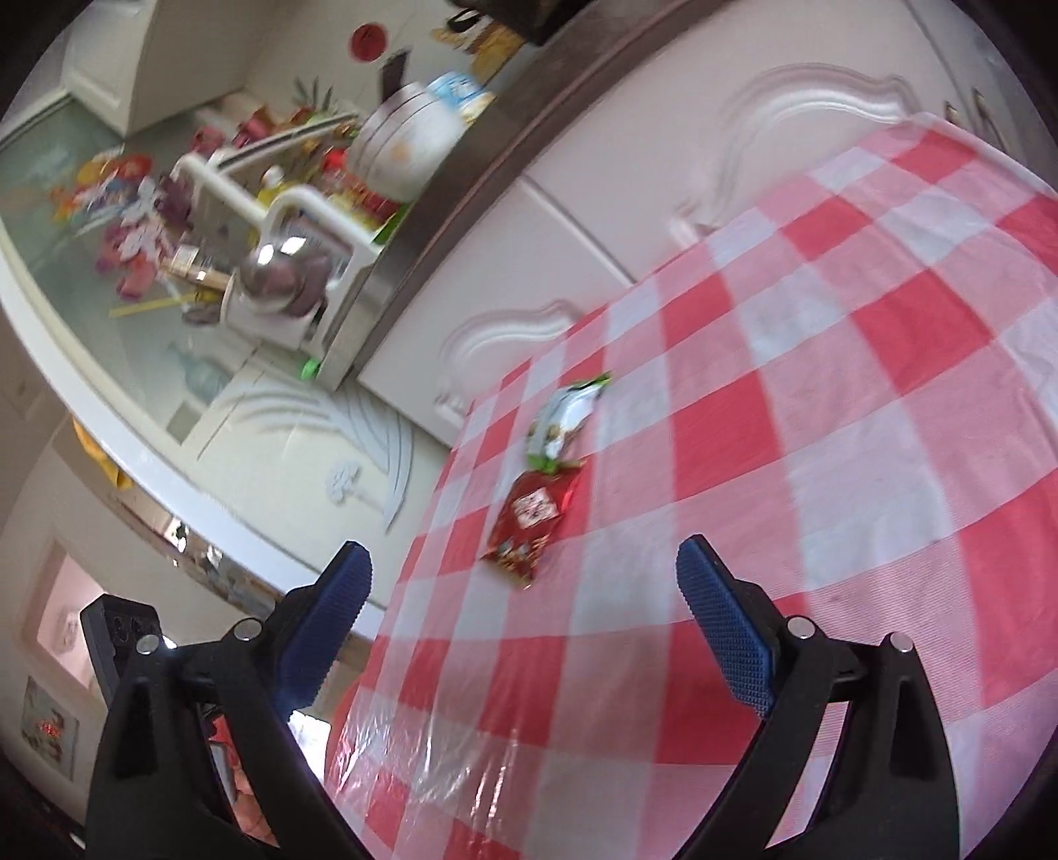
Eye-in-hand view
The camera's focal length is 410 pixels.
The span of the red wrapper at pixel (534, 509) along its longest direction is 6.3 centimeters.
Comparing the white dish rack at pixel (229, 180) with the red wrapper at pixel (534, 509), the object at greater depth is the white dish rack.
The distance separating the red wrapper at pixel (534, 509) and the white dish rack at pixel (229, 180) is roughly 55.6 centimeters.
